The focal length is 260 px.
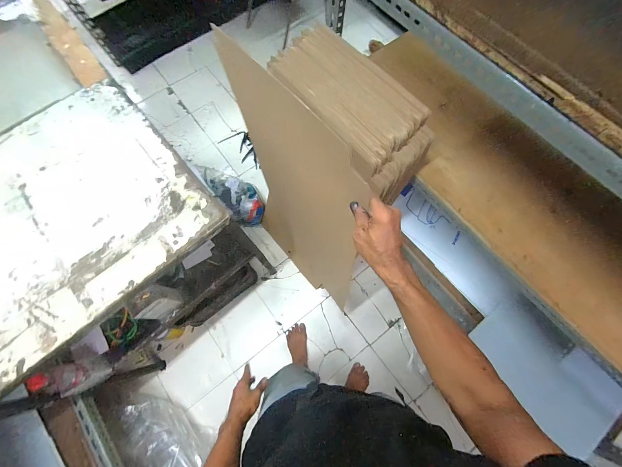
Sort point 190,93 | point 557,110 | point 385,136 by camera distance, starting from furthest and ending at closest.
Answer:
1. point 190,93
2. point 385,136
3. point 557,110

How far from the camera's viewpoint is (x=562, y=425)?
1053 millimetres

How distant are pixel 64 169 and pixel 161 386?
39.46 inches

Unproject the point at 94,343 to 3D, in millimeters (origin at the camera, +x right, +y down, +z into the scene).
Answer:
(-665, 339, 807)

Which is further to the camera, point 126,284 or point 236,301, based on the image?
point 236,301

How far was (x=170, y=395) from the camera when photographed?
1.191 meters

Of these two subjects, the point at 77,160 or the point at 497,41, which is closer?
the point at 497,41

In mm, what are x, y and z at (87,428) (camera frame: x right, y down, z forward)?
(-704, 614, 828)

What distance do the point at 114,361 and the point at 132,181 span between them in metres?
0.593

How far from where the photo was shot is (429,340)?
367 mm

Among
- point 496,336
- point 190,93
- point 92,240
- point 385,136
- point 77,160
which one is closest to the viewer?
point 385,136

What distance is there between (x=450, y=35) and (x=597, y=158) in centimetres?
29.3

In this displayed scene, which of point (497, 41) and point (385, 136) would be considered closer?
point (497, 41)

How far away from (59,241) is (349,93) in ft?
2.613

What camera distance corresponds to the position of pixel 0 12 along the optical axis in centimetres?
86.8

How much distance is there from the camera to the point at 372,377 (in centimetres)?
123.8

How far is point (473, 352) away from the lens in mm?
353

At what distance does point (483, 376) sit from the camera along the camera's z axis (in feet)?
1.115

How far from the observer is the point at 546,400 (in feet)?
3.492

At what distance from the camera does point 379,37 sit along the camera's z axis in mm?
1632

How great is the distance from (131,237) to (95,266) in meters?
0.100

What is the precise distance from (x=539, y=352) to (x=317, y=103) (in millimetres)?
1188

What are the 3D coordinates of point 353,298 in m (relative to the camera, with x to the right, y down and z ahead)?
(0.213, 0.324, 1.302)
